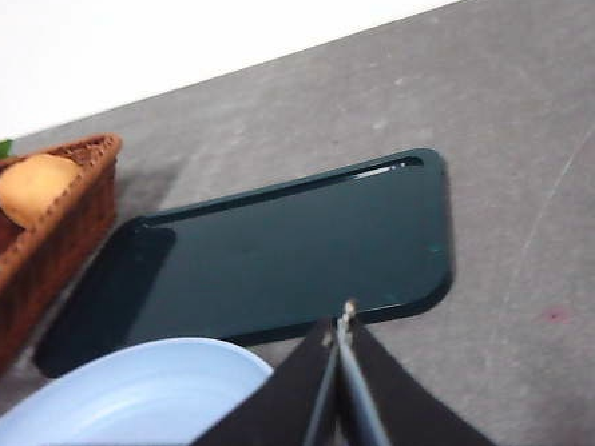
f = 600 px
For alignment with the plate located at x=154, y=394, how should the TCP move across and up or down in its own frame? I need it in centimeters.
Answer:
left 9.7, down 13.1
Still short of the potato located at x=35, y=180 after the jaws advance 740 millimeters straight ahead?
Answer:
no
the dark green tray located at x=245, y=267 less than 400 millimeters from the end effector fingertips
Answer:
yes
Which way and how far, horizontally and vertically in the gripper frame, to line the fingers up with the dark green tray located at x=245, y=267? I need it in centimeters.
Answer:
left 6.0, down 9.9
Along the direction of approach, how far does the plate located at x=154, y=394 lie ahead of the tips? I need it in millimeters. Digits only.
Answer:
159
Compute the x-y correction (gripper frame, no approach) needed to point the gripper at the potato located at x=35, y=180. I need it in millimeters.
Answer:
left 238, down 74
